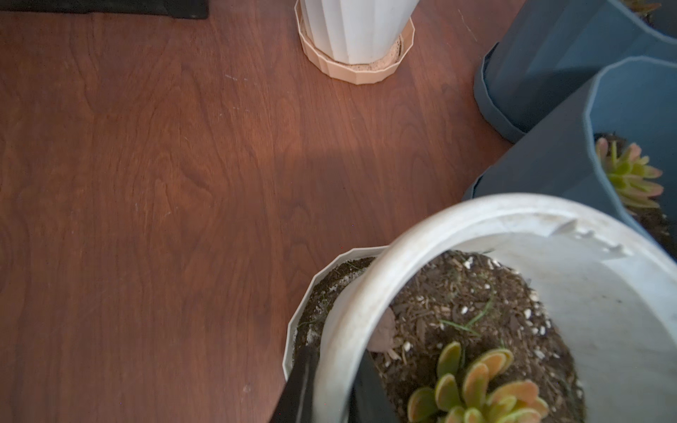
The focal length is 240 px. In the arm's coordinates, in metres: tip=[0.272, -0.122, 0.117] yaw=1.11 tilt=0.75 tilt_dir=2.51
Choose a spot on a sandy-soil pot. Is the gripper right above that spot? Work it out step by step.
Sandy-soil pot: at (565, 37)
Spot straight below the gripper: (333, 352)
Error right in the image ≈ 0.174 m
Error up in the image ≈ 0.188 m
Image right, in the arm's axes = (cos(yaw), sin(yaw)) = (cos(1.11), sin(1.11)) = (0.445, 0.896)
Image up, in the arm's axes = (-sin(yaw), cos(yaw)) = (-0.896, 0.445)
Move = error right · image right + error up · image up = 0.174 · (0.445, 0.896) + 0.188 · (-0.896, 0.445) = (-0.091, 0.240) m
Target = tip + move = (0.272, -0.122) + (-0.091, 0.240) = (0.181, 0.118) m
Distance to move = √((-0.091)² + 0.240²) = 0.257 m
Lined up (within 0.02 m)? 0.257 ≥ 0.02, so no
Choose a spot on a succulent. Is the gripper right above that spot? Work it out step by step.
Succulent: at (513, 404)
Spot straight below the gripper: (333, 352)
Error right in the image ≈ 0.083 m
Error up in the image ≈ -0.025 m
Image right, in the arm's axes = (cos(yaw), sin(yaw)) = (cos(1.11), sin(1.11)) = (0.445, 0.896)
Image up, in the arm's axes = (-sin(yaw), cos(yaw)) = (-0.896, 0.445)
Move = error right · image right + error up · image up = 0.083 · (0.445, 0.896) + (-0.025) · (-0.896, 0.445) = (0.059, 0.063) m
Target = tip + move = (0.272, -0.122) + (0.059, 0.063) = (0.331, -0.059) m
Distance to move = √(0.059² + 0.063²) = 0.086 m
Lined up (within 0.02 m)? 0.086 ≥ 0.02, so no
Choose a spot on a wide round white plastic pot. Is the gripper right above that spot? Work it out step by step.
Wide round white plastic pot: at (353, 30)
Spot straight below the gripper: (333, 352)
Error right in the image ≈ 0.028 m
Error up in the image ≈ 0.233 m
Image right, in the arm's axes = (cos(yaw), sin(yaw)) = (cos(1.11), sin(1.11)) = (0.445, 0.896)
Image up, in the arm's axes = (-sin(yaw), cos(yaw)) = (-0.896, 0.445)
Move = error right · image right + error up · image up = 0.028 · (0.445, 0.896) + 0.233 · (-0.896, 0.445) = (-0.196, 0.129) m
Target = tip + move = (0.272, -0.122) + (-0.196, 0.129) = (0.076, 0.007) m
Distance to move = √((-0.196)² + 0.129²) = 0.235 m
Lined up (within 0.02 m)? 0.235 ≥ 0.02, so no
